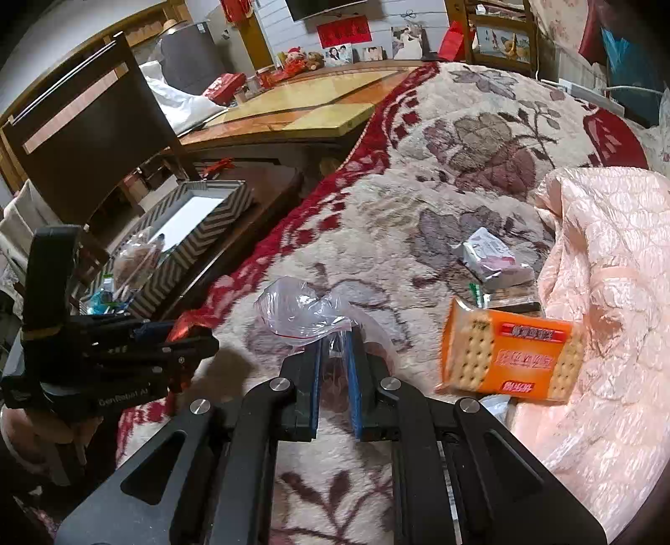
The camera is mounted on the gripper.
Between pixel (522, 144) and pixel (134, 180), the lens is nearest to pixel (522, 144).
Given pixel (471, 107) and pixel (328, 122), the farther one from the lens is pixel (328, 122).
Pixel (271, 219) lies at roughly 34.2 centimeters from the camera.
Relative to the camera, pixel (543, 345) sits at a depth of 12.4 centimeters.
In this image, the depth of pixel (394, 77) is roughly 71.3 centimeters.
